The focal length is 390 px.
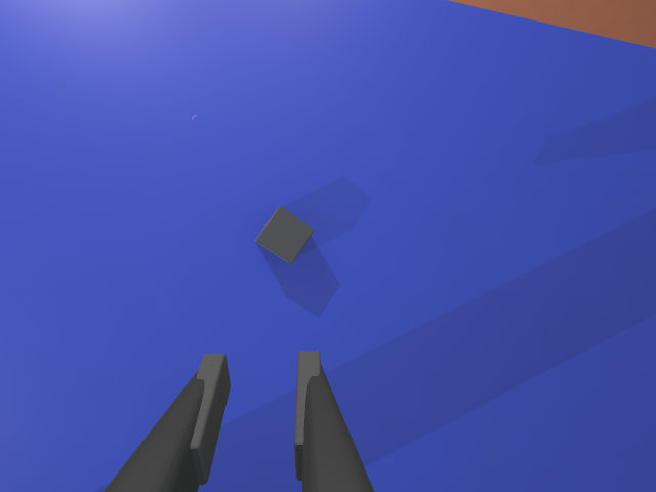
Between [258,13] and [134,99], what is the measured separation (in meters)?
0.10

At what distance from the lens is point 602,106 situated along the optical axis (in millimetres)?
304

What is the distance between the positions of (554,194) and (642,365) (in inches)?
6.39

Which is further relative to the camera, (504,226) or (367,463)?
(504,226)

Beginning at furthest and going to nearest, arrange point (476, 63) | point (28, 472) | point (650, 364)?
point (650, 364)
point (476, 63)
point (28, 472)

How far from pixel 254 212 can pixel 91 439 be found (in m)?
0.17

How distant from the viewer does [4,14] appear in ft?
0.71

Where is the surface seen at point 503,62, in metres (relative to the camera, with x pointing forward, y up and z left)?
(0.285, 0.136, -0.130)

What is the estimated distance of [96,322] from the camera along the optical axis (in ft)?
0.75

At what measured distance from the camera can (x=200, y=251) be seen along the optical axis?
24.1 centimetres

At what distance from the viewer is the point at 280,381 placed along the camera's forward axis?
25.2 centimetres

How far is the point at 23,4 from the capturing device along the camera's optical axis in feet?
0.72

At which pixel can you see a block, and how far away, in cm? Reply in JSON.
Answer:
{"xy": [284, 235], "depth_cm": 22.7}

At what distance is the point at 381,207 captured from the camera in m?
0.27

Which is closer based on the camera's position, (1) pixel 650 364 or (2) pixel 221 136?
(2) pixel 221 136

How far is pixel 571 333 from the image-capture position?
0.986ft

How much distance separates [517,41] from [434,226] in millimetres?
154

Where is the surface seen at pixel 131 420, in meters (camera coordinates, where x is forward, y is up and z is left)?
(0.233, -0.106, 0.119)
